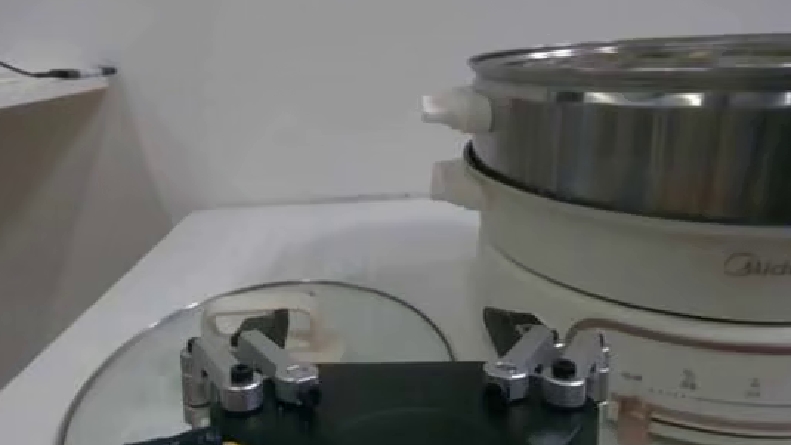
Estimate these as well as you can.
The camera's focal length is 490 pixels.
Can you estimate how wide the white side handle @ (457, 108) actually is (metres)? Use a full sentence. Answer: The real width of the white side handle @ (457, 108) is roughly 0.045 m.
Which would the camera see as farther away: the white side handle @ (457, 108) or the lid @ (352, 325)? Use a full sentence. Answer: Looking at the white side handle @ (457, 108) and the lid @ (352, 325), the one further back is the lid.
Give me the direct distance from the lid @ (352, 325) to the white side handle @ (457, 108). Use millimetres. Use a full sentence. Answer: The segment joining the lid @ (352, 325) and the white side handle @ (457, 108) has a length of 211 mm.
